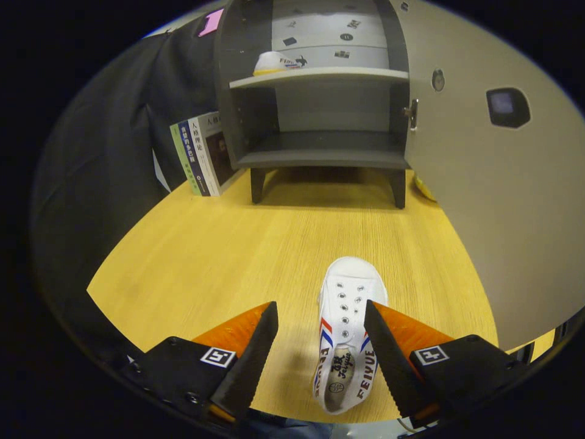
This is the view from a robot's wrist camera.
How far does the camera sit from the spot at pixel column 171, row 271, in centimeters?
The spot at pixel column 171, row 271 sits about 31.3 cm away.
